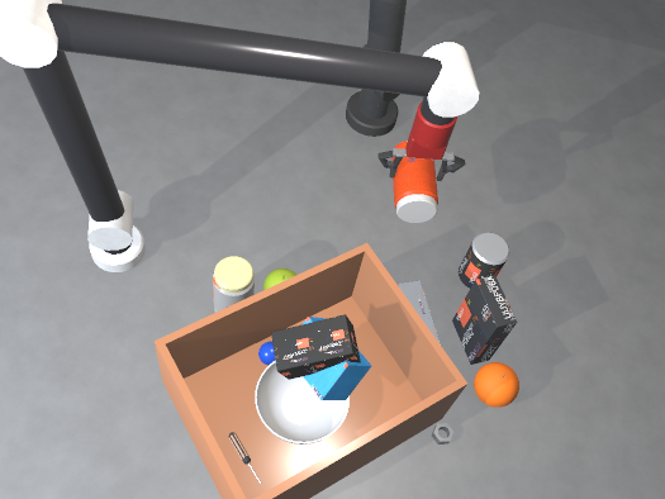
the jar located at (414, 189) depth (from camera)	1.25 m
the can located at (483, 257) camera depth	1.36 m
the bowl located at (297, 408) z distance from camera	1.27 m
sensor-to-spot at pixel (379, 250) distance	1.47 m
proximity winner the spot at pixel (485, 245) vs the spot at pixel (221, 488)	the spot at pixel (221, 488)
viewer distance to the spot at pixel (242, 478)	1.20 m
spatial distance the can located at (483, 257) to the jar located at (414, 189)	0.21 m
